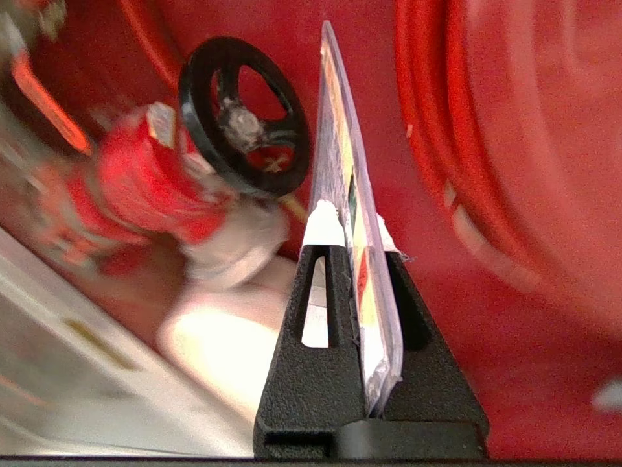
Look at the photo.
Operator: Estimate depth: the red valve near (151, 188). Answer in inches. Round it.
Robot: 12 in
Operator: What's the camera depth reading for point (40, 322), in inches? Round it.
Robot: 17 in
Operator: Distance of point (288, 118) relative to the red valve near (151, 188), in inches? Round it.
Robot: 4 in
Operator: please estimate depth for point (356, 32)
Answer in inches. Round it.
Robot: 12 in
Operator: Depth reading at point (179, 50), in inches? Round it.
Robot: 14 in
Operator: Estimate the distance that separates point (151, 116) and point (40, 322). Answer in inches. Round it.
Robot: 11 in
